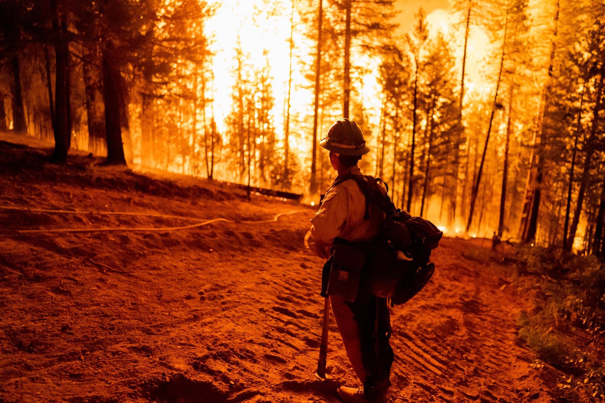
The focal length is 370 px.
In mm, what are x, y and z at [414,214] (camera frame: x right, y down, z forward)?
(12985, 1536, 42906)

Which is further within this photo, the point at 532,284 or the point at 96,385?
the point at 532,284

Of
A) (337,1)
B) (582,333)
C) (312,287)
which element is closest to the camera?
(312,287)

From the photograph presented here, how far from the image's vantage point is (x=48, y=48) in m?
12.2

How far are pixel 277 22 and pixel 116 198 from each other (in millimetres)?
21743

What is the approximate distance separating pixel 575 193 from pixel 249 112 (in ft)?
85.1

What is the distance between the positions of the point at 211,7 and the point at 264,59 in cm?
1444

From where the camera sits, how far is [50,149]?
1538cm

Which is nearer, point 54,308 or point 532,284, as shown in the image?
point 54,308

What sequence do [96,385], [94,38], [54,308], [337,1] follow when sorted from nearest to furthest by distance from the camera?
[96,385], [54,308], [94,38], [337,1]

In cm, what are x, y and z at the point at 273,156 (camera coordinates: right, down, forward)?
(-275, -417, 3472)

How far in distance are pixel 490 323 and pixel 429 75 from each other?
19158 mm

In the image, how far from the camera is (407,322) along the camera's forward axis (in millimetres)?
6633

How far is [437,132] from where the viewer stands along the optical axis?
86.0 feet

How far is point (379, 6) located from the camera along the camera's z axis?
18.6m

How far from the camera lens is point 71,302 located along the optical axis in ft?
14.7

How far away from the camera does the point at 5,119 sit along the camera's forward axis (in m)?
25.1

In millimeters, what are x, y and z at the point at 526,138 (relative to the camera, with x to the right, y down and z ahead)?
(15186, -4264, 25172)

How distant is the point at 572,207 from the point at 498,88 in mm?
19426

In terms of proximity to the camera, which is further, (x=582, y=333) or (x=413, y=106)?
(x=413, y=106)

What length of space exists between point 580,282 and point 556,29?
14.0 m

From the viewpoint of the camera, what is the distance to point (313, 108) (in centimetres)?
3083

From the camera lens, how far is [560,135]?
19297 millimetres
